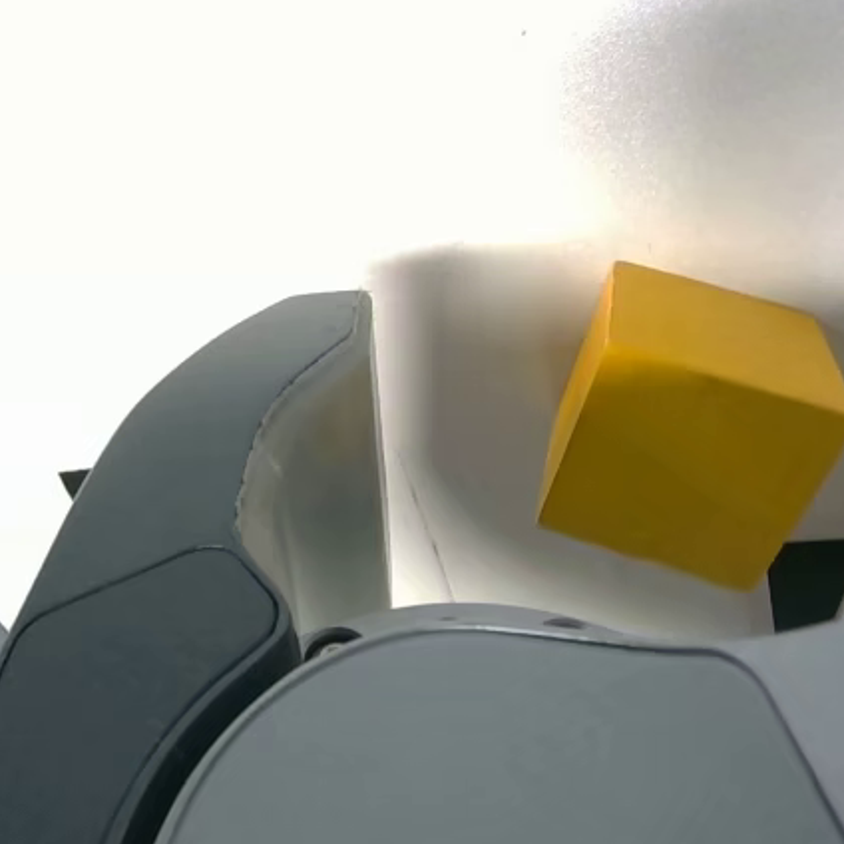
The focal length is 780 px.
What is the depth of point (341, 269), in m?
0.178
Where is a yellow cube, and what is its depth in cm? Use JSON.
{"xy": [707, 415], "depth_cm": 12.6}
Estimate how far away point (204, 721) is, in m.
0.062
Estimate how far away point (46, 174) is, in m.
0.189
